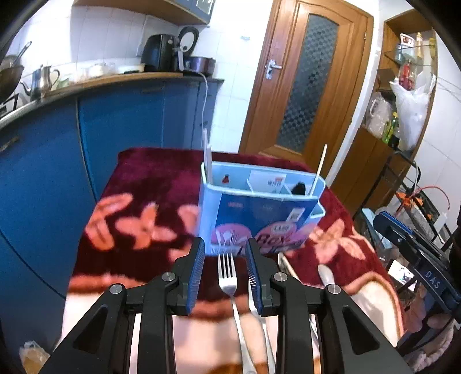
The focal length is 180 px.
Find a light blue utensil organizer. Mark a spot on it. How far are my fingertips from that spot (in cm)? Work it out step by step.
Where the fingertips would meet: at (226, 243), depth ≈ 13.1 cm
Light blue utensil organizer: at (236, 213), depth ≈ 19.6 cm
Ahead = object depth - fingertip depth = 19.6 - 13.1 = 6.5 cm
Right of the fingertips ≈ 1.1 cm
Down from the fingertips ≈ -1.6 cm
Total distance = √(ahead² + right² + down²) = √(6.5² + 1.1² + (-1.6)²) = 6.8 cm
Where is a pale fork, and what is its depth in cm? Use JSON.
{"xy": [226, 268], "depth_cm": 23.2}
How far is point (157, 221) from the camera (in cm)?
27.5
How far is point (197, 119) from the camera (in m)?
1.19
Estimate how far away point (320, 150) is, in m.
1.37
